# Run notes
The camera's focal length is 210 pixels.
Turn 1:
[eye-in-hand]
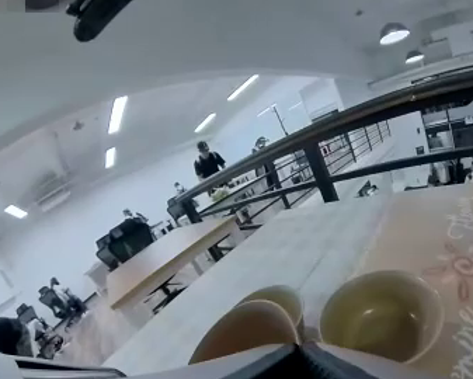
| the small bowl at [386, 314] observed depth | 161 millimeters |
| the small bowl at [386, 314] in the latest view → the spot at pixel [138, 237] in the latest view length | 2911 millimeters |
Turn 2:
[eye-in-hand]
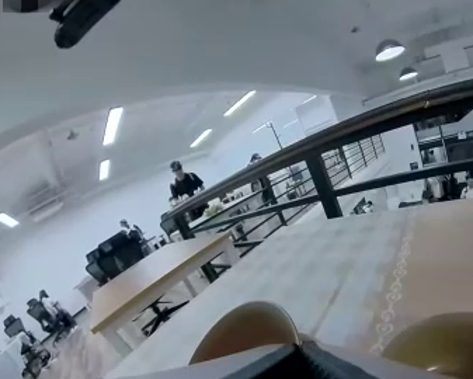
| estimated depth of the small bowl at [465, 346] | 67 millimeters |
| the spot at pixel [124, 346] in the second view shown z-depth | 741 millimeters |
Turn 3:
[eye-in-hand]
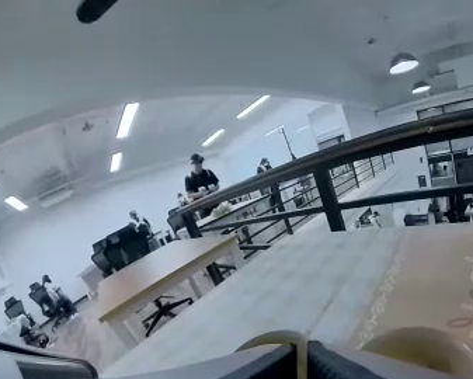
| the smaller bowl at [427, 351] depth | 104 millimeters |
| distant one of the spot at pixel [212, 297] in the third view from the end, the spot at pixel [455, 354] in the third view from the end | the spot at pixel [212, 297] in the third view from the end |
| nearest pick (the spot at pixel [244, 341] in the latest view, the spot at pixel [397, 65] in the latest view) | the spot at pixel [244, 341] in the latest view |
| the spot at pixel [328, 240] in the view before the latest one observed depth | 428 millimeters |
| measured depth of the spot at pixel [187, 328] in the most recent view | 412 millimeters |
